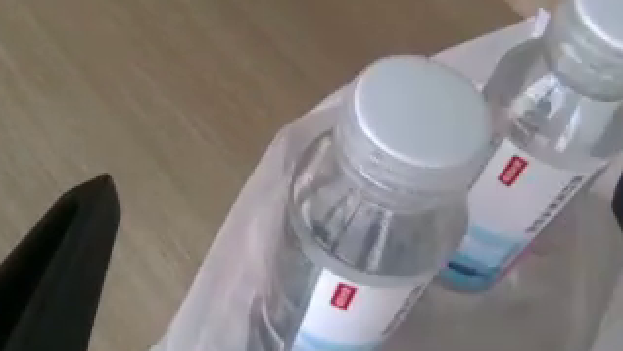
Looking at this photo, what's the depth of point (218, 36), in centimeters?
Maybe 43.4 cm.
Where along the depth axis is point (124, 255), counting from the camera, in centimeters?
About 33.3 cm.
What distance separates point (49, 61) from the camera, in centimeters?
That's 39.6 cm.
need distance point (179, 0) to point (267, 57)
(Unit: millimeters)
I get 76 mm.
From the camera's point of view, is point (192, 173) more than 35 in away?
No.
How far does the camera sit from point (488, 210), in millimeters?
The camera is 256 mm from point (488, 210).
